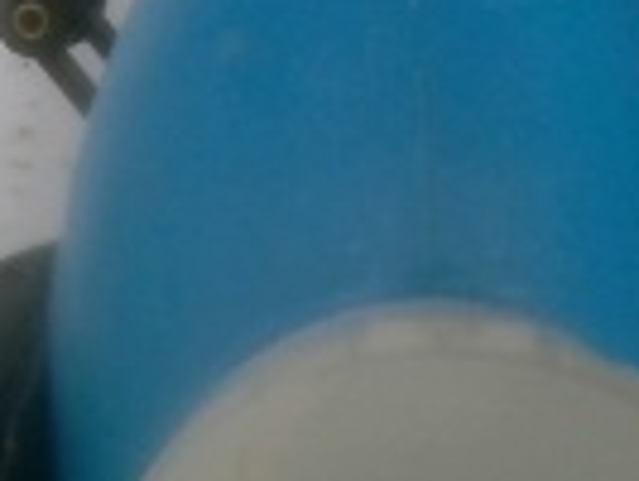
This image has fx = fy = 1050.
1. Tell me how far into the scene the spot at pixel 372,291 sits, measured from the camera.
0.063 m.
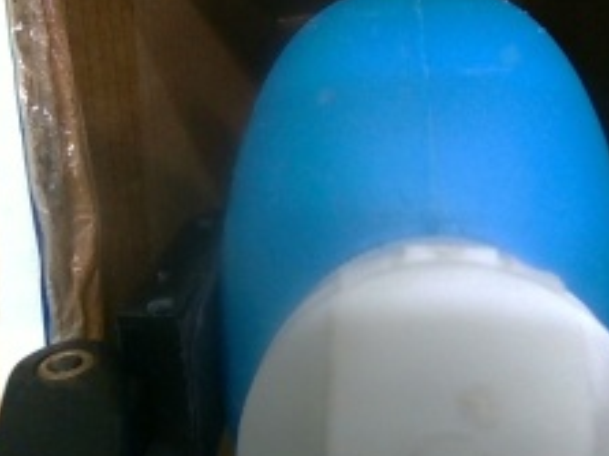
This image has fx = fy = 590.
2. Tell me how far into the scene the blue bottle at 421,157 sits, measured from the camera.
0.066 m.
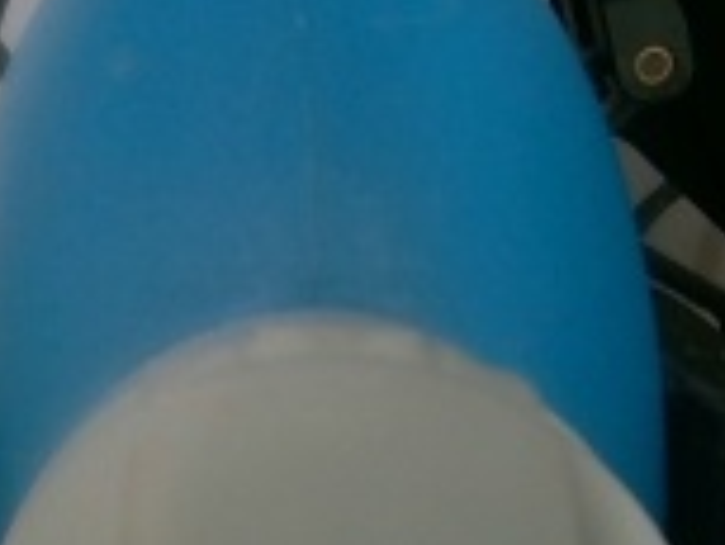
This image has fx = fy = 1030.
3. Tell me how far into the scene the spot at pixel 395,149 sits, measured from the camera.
0.069 m.
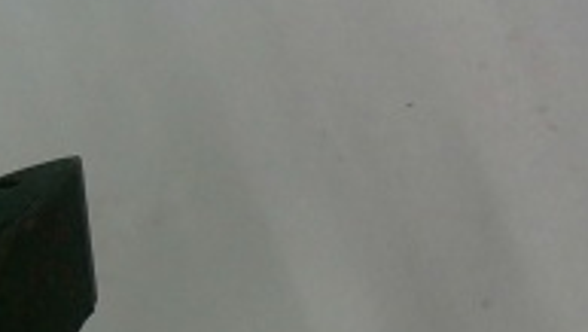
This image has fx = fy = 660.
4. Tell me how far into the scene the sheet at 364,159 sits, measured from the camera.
0.192 m.
